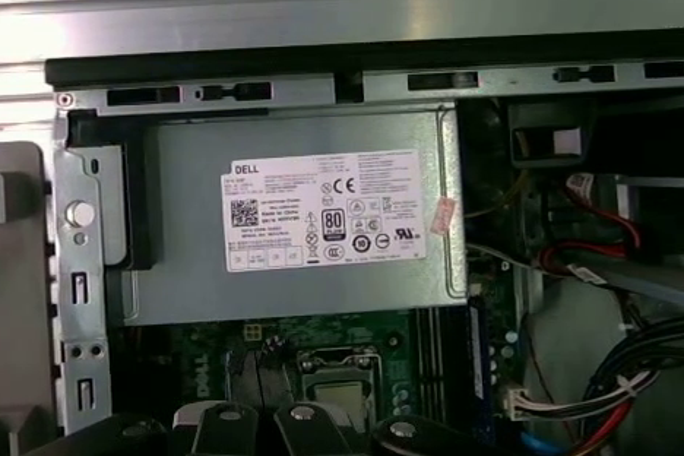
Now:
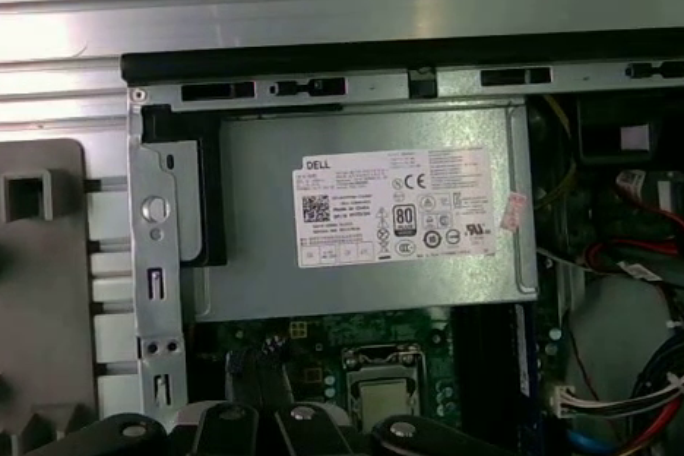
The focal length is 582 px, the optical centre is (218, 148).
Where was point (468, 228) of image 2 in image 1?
[397, 233]
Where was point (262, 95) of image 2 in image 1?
[187, 100]
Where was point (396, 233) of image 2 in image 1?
[325, 237]
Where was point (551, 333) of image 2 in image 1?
[507, 336]
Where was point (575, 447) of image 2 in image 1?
[528, 450]
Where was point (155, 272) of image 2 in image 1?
[79, 276]
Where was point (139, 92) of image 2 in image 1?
[65, 97]
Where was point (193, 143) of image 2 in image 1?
[118, 148]
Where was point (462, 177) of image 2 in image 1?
[392, 181]
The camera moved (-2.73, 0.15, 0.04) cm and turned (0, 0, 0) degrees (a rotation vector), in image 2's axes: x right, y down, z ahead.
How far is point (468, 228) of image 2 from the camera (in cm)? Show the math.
In image 1: (397, 233)
Lens distortion: small
With the camera's turn undone = (397, 233) rotated by (0, 0, 0) degrees = (397, 233)
Parallax in x = 397 - 468 = -71 px
Pixels from centre = 397 - 218 = 179 px
Depth = (focal length * move right - pixels from centre * move ahead) / parallax = (582 * (-2.73) - 179 * 0.04) / (-71) = (-1588.86 - 7.16) / (-71) = -1596.02 / (-71) = 22.5 cm
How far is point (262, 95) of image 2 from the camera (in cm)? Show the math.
In image 1: (187, 100)
Lens distortion: small
With the camera's turn undone = (187, 100) rotated by (0, 0, 0) degrees = (187, 100)
Parallax in x = 187 - 262 = -75 px
Pixels from centre = 187 - 218 = -31 px
Depth = (focal length * move right - pixels from centre * move ahead) / parallax = (582 * (-2.73) - (-31) * 0.04) / (-75) = (-1588.86 - (-1.24)) / (-75) = -1587.62 / (-75) = 21.2 cm
